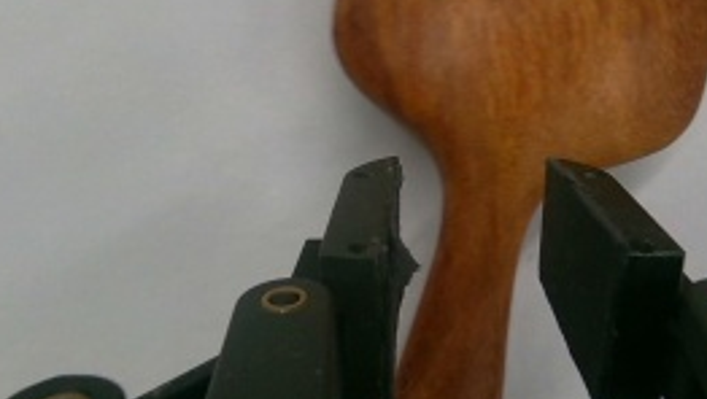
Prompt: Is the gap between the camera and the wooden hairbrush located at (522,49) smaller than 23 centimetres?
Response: Yes

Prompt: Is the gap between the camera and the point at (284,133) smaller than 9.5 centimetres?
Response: No

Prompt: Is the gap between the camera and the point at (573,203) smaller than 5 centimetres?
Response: No

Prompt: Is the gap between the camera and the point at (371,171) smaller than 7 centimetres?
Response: No

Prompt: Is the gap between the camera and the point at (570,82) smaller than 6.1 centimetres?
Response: No

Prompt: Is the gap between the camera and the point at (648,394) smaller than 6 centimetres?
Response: No

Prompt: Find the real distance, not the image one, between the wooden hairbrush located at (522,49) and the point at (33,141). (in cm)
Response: 12.1 centimetres

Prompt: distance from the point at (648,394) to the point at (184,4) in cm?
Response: 14.3 centimetres

